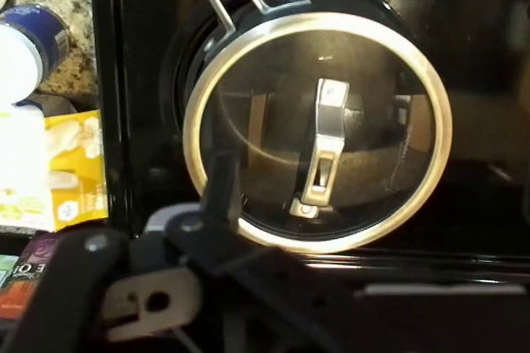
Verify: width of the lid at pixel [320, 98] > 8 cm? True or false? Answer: true
